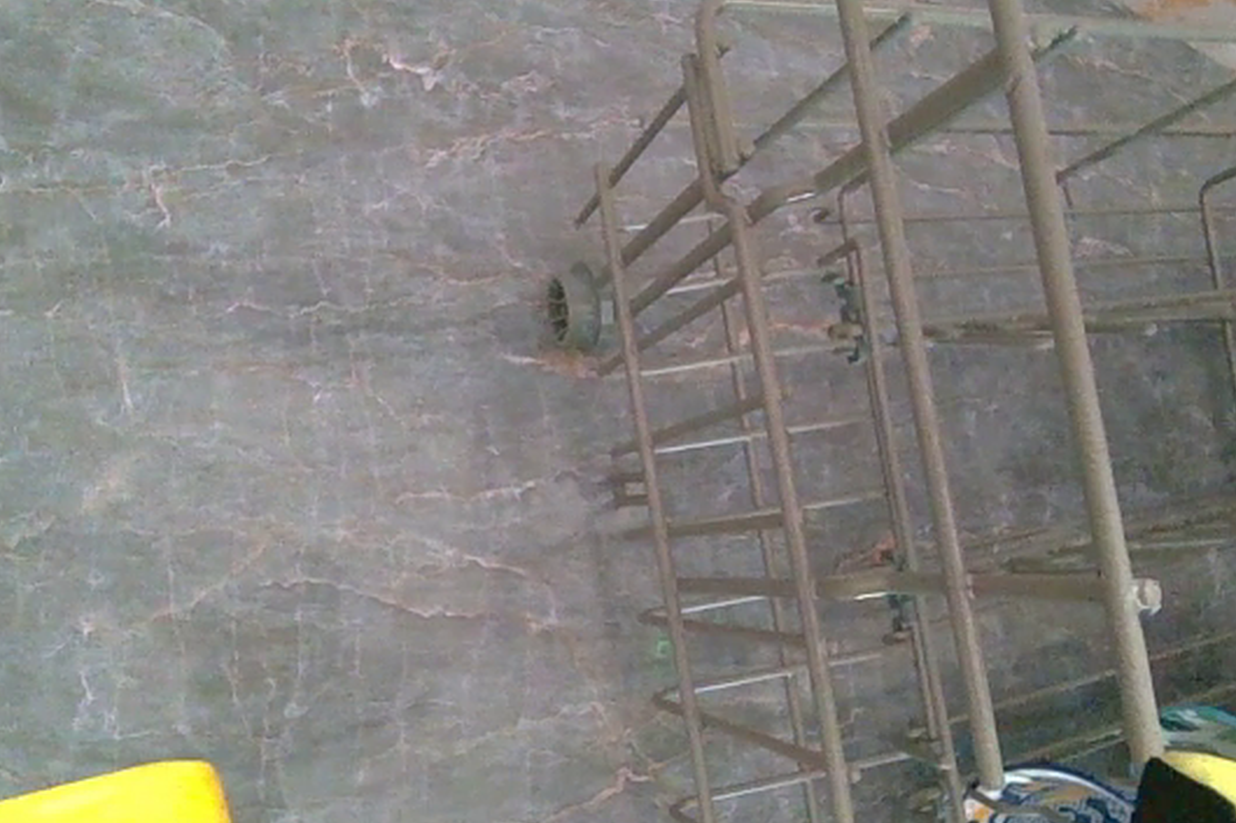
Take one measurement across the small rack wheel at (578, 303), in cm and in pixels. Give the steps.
Real size ≈ 3.3 cm
Edges: (578, 264), (578, 350)
Apparent size = 350 - 264 = 86 px
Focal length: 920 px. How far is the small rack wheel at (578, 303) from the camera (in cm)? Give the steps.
Distance = focal length × real size / apparent size = 920 × 3.3 / 86 = 35.3 cm
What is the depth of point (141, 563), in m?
0.302
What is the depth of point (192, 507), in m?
0.310
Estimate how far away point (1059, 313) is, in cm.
14.1
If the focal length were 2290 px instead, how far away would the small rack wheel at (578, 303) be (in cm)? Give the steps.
Distance = focal length × real size / apparent size = 2290 × 3.3 / 86 = 87.9 cm
